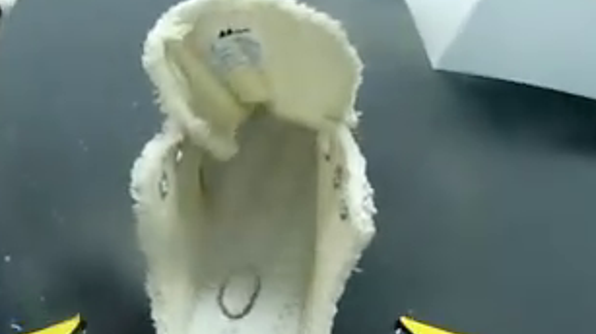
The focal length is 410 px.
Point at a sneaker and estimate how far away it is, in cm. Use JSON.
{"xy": [253, 228], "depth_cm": 24.3}
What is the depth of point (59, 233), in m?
0.236
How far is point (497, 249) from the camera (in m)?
0.263
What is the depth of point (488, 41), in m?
0.298
